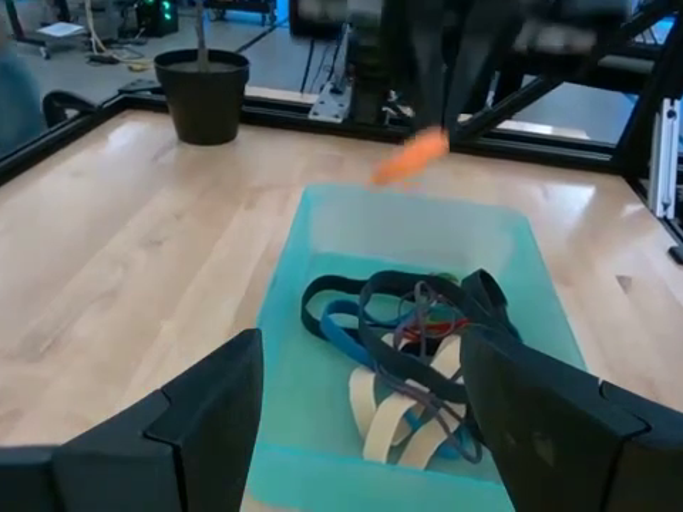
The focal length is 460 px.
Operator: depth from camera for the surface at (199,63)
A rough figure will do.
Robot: 58 centimetres
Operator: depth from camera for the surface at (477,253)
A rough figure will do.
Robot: 42 centimetres
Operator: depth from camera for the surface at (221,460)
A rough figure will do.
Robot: 7 centimetres
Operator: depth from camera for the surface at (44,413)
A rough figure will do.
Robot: 26 centimetres
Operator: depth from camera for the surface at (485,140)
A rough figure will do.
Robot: 66 centimetres
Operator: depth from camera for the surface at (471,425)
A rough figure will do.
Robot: 27 centimetres
